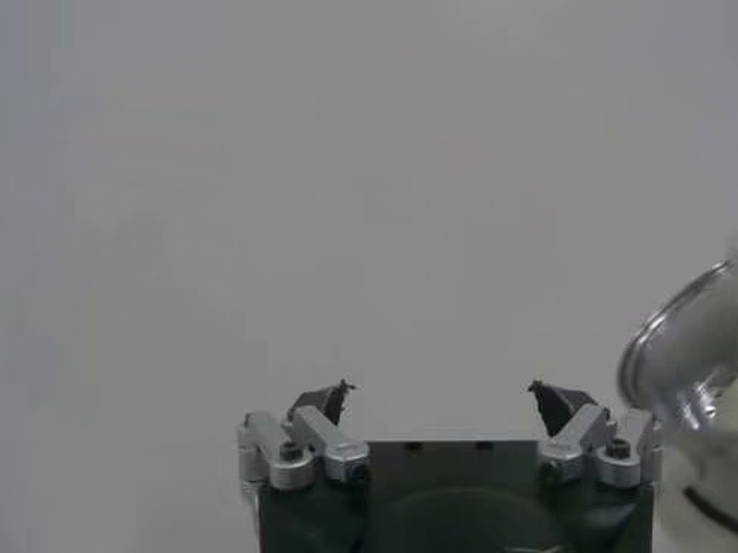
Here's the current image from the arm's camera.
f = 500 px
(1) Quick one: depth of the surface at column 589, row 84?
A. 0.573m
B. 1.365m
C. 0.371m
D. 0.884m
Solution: A
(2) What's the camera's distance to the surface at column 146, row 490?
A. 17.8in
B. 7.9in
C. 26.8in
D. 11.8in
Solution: C
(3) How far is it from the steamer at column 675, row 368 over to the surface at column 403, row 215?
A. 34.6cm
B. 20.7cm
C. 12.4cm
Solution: A
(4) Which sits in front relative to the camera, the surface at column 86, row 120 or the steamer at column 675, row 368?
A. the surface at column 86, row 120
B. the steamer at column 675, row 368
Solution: B
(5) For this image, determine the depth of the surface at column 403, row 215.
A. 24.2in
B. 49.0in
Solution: A
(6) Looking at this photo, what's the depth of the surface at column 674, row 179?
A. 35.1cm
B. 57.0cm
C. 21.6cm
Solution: B
